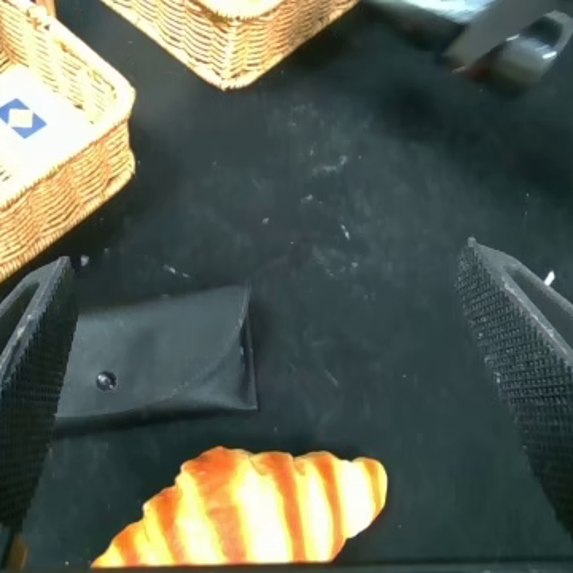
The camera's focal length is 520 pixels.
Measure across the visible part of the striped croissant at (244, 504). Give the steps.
Actual size ≈ 12.3 cm
Edges: (144, 507), (384, 502)
Size in pixels = √((384 - 144)² + (507 - 502)²) = 240 px
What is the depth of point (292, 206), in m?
0.366
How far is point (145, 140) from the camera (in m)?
0.378
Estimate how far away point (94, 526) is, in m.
0.263
